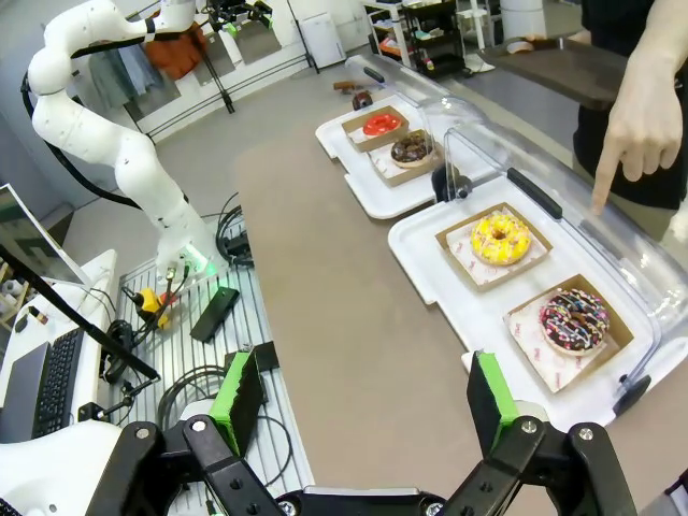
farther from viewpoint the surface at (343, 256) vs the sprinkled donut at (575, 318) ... The surface at (343, 256)
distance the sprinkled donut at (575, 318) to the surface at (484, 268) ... 172 millimeters
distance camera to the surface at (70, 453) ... 274 millimeters
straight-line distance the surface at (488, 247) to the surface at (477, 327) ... 131 millimeters
